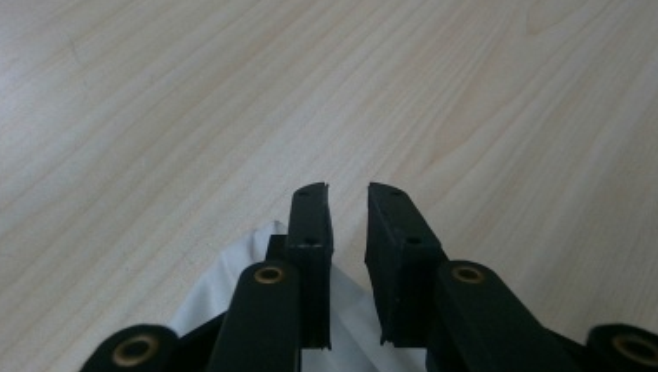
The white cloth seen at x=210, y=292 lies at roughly 130 mm from the camera.
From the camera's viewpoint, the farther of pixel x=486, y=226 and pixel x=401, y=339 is pixel x=486, y=226.
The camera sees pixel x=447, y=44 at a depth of 188 mm.
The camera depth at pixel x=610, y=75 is 187 mm.
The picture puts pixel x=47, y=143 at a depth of 154 mm.
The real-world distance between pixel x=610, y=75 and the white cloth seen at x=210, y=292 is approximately 209 mm.
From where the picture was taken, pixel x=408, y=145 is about 165 mm away.
